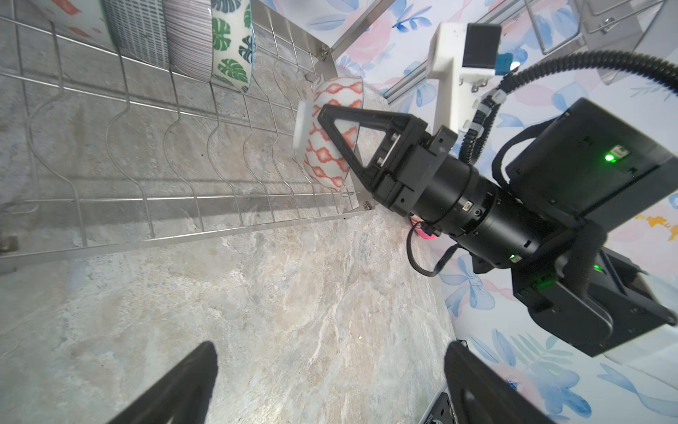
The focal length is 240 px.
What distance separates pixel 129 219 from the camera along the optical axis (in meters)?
0.21

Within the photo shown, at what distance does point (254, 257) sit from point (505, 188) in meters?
0.27

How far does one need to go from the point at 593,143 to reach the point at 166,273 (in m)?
0.34

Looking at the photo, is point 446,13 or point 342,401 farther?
point 446,13

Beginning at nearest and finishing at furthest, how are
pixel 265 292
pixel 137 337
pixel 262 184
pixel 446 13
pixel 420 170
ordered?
pixel 420 170 < pixel 137 337 < pixel 265 292 < pixel 262 184 < pixel 446 13

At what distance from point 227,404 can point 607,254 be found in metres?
0.37

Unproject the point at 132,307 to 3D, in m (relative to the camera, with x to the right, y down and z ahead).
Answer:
(-0.170, 0.071, 0.200)

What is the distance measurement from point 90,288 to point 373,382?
14.69 inches

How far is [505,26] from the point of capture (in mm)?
582

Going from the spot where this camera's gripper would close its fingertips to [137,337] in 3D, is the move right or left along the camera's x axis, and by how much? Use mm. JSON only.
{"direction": "left", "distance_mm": 163}

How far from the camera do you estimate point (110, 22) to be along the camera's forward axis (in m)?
0.17

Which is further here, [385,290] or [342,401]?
[385,290]

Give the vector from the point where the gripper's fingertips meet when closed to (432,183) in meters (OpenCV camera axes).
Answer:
(0.082, -0.077, 0.100)

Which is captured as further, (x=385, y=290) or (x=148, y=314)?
(x=385, y=290)

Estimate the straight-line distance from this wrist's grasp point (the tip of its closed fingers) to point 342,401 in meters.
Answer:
0.30

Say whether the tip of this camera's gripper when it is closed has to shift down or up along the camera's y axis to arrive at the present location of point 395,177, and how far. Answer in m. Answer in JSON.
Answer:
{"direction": "up", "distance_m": 0.080}

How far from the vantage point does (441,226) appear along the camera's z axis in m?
0.21

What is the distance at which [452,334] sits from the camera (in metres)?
0.62

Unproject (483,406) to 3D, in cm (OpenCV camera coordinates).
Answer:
(4.6, 5.4, 7.2)

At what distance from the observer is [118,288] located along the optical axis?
0.20 metres

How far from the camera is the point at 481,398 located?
73mm

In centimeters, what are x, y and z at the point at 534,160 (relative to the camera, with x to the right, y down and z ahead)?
(14.5, -3.9, 17.2)

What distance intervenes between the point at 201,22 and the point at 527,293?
332mm

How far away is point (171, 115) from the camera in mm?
264

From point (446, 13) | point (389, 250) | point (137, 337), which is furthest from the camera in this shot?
point (446, 13)

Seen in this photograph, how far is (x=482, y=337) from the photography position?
2.137ft

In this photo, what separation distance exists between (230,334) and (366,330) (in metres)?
0.23
